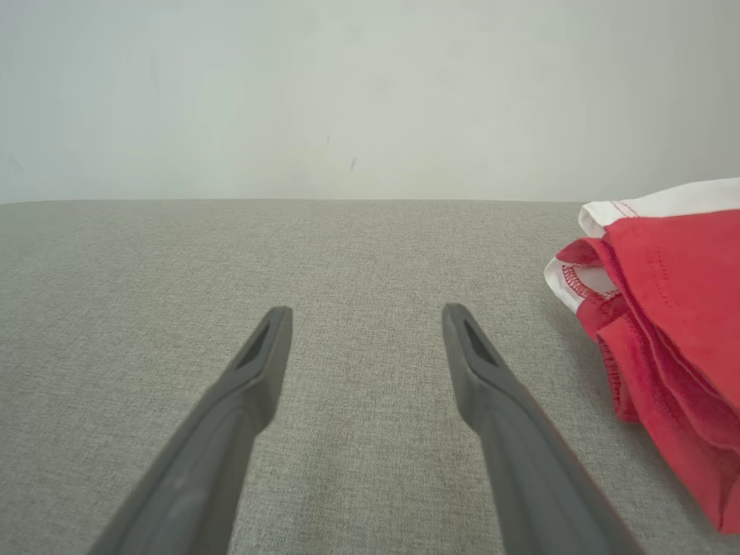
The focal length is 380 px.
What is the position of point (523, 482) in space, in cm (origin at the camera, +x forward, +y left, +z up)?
(6.4, -2.7, -3.7)

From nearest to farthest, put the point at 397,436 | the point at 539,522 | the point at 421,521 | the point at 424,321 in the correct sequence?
the point at 539,522 < the point at 421,521 < the point at 397,436 < the point at 424,321

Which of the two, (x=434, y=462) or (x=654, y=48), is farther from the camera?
(x=654, y=48)

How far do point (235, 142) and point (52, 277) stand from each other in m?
0.343

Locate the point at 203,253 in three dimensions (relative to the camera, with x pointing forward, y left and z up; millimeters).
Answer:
(317, 137, 19)

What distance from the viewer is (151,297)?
27.0cm

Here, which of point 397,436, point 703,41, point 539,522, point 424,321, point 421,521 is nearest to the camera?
point 539,522

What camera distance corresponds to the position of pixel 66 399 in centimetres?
20.0

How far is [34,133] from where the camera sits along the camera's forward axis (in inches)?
24.11

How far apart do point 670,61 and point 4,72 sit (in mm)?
915

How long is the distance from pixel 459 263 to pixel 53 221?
1.408 feet

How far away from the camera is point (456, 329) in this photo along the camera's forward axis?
102mm

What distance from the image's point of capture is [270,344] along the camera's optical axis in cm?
9.4

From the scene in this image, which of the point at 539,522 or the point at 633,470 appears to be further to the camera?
the point at 633,470

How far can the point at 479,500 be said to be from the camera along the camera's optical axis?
144mm

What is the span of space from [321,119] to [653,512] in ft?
1.783

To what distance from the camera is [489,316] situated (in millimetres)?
230

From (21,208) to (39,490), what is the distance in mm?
443

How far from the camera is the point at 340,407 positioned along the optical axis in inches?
7.24

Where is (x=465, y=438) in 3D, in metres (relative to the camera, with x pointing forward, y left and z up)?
(0.165, -0.043, -0.073)

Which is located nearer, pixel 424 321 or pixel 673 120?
pixel 424 321

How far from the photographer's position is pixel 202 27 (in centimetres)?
51.0

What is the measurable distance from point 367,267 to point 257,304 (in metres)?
0.084
